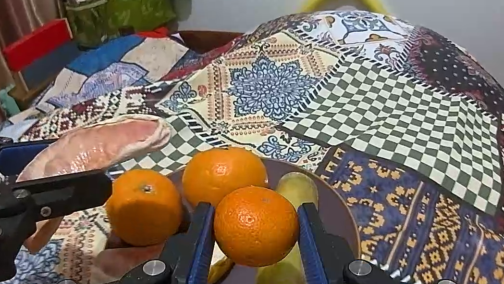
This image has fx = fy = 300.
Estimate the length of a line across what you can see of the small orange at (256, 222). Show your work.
Real size ≈ 3.1 cm
Edge pixels: (256, 186), (256, 266)
Apparent size = 266 − 186 = 80 px
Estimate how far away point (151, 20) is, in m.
1.496
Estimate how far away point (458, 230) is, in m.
0.195
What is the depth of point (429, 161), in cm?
26.4
